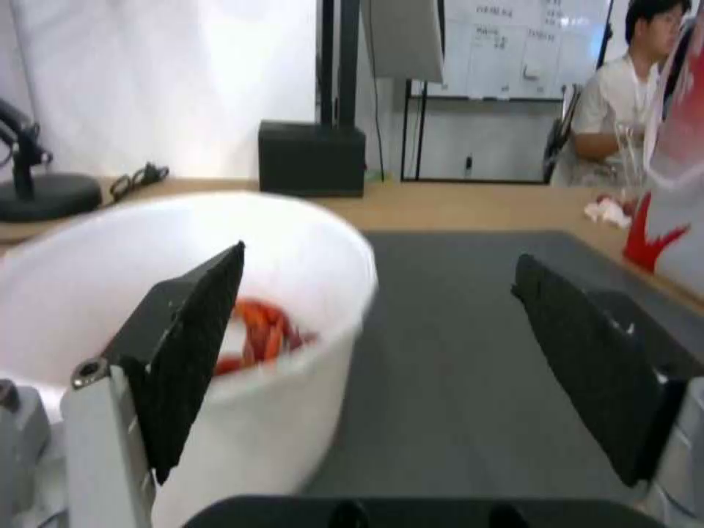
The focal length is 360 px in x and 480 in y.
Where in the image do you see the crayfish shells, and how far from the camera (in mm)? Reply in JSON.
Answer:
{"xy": [260, 341], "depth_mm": 329}

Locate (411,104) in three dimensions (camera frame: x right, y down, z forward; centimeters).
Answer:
(51.4, -98.7, 289.7)

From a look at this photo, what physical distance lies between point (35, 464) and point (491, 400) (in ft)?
0.97

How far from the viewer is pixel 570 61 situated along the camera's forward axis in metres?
2.87

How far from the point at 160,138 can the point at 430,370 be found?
26.67 inches

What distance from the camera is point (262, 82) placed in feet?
2.39

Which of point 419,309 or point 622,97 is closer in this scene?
point 419,309

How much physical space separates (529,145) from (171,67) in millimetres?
3249

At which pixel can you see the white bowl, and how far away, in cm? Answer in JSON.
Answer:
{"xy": [278, 411], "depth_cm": 17.8}

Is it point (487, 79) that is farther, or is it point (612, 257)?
point (487, 79)

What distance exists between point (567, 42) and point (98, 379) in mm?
3555

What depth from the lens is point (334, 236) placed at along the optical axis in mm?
308

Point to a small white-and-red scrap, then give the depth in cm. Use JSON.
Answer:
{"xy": [608, 213], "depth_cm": 69.4}

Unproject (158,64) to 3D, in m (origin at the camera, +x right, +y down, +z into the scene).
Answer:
(-0.372, -0.298, 0.697)

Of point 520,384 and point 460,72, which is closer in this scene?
point 520,384

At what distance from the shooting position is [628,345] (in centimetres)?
8.1

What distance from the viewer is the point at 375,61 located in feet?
6.50

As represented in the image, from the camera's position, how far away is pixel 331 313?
30.2 centimetres

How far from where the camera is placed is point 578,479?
244 mm

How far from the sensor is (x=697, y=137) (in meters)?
0.37
